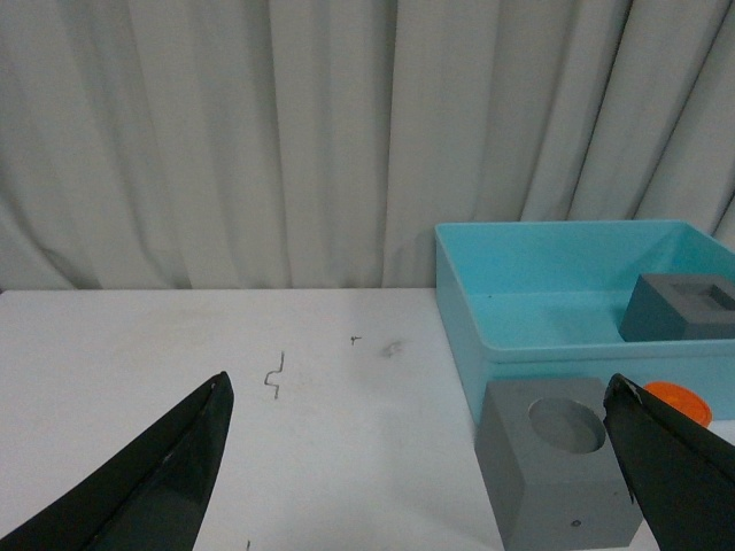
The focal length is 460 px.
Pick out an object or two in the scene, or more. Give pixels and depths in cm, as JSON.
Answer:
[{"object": "round-recess cube", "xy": [557, 475], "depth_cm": 28.2}]

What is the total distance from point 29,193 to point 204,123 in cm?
24.8

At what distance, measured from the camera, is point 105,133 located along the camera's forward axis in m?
0.488

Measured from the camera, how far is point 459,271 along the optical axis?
22.79 inches

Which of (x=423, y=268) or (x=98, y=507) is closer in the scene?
(x=98, y=507)

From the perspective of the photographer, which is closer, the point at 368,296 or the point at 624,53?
the point at 624,53

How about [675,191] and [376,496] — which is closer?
[376,496]

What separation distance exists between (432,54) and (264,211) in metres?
0.255

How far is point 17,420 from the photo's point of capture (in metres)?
0.429

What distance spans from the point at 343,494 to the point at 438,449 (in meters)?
0.091

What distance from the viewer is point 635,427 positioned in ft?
0.292

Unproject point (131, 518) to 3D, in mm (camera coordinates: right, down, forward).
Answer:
(-34, 34, 65)

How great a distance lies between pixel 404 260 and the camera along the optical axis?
59.0 cm

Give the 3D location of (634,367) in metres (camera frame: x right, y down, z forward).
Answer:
(0.217, 0.070, 0.370)

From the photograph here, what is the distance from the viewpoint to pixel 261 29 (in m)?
0.446

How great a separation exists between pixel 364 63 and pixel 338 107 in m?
0.050

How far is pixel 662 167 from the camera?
20.99 inches

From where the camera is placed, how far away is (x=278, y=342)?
52.4 cm
